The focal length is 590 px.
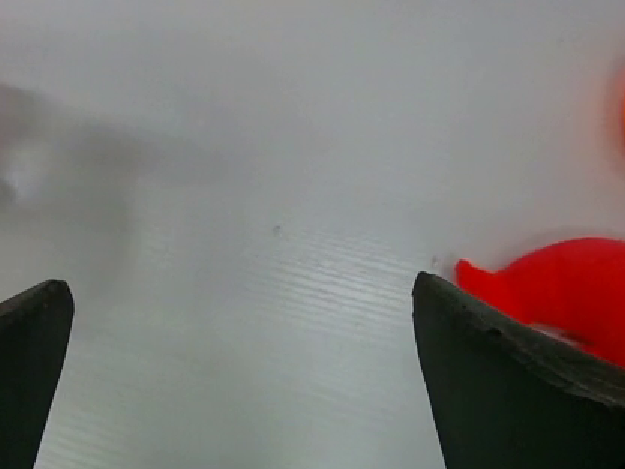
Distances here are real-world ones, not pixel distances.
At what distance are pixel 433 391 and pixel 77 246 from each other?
9.83 inches

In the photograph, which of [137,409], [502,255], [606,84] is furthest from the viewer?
[606,84]

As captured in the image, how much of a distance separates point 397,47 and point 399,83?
0.077 ft

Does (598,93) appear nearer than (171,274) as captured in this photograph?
No

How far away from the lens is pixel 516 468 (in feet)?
0.309

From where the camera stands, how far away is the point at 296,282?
0.335 metres

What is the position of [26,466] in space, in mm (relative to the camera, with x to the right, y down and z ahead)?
(-59, 48, 118)

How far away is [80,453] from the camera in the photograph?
1.016ft

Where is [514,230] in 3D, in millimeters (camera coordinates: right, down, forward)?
(116, -3, 352)

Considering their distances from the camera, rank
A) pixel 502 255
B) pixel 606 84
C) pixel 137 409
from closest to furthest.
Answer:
1. pixel 137 409
2. pixel 502 255
3. pixel 606 84

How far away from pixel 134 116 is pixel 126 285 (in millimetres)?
100

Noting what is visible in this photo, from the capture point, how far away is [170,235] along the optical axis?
33.2cm

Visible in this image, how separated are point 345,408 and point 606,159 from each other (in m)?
0.213

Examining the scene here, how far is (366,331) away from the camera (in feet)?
1.099

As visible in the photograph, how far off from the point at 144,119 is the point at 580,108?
10.32 inches

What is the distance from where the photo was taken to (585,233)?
1.169ft

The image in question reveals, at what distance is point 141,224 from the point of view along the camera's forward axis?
1.088 feet

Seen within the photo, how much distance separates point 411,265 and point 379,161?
0.208 feet

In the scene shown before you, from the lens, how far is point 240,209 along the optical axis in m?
0.338

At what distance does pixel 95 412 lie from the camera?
0.314 metres

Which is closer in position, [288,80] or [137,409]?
[137,409]

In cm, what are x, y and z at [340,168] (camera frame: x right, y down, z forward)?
(1.6, -3.9, 34.8)
